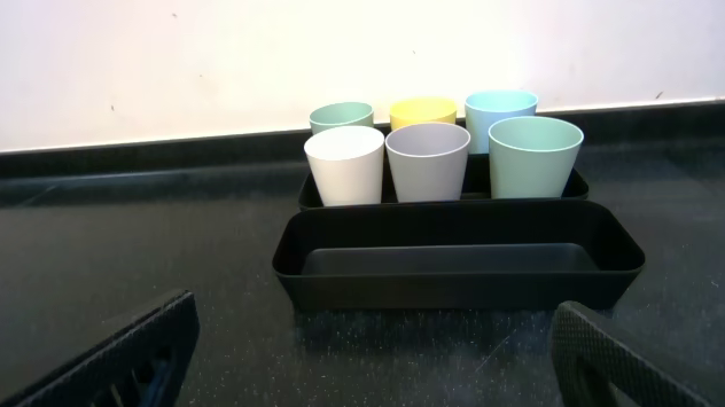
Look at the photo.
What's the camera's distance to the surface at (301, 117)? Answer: Around 49.9 cm
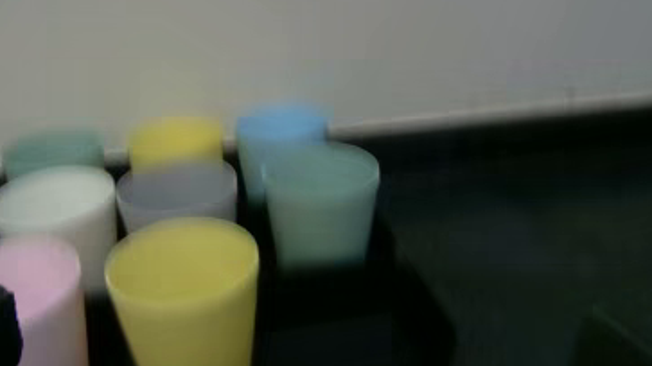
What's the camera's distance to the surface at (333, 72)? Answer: Around 49.7 cm
